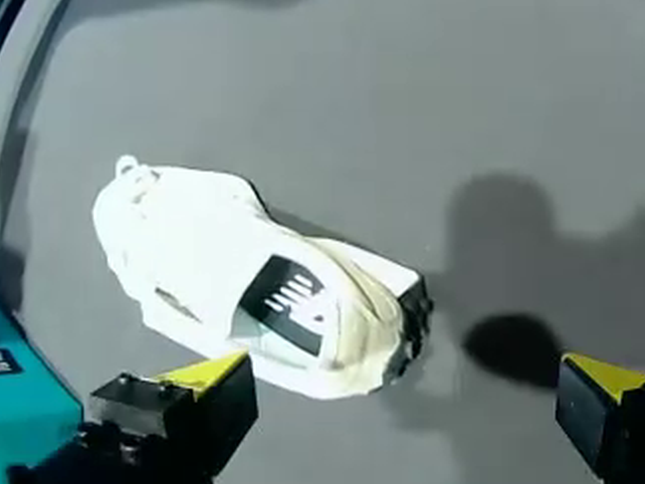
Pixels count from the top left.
how far is the point at (594, 455) from the point at (423, 10) in real life
Use a full sentence.
The direct distance between the point at (423, 10) and the point at (594, 455) works out to 0.323 m.
For this image, is the camera closer to the point at (126, 389) or not, when compared with the point at (401, 180)? (yes/no)
Yes
I want the one farther from the camera, the point at (528, 150) or the point at (138, 118). Use a full sentence.
Between the point at (528, 150) and the point at (138, 118), the greater distance from the camera belongs to the point at (138, 118).
Between the point at (401, 180) and the point at (138, 118), what's the distance? Use a full sentence.
The point at (401, 180) and the point at (138, 118) sit about 0.287 m from each other.
Tell me the distance from the camera to the point at (610, 16). Use a full sentence.
The point at (610, 16) is at a depth of 0.234 m.
Depth to the point at (594, 455), please. Use a full sentence.
Along the camera's viewing axis, the point at (594, 455) is 0.076 m out.
At what distance from the camera does the point at (423, 10) appear? Use a full sentence.
The range from the camera to the point at (423, 10) is 0.294 m.
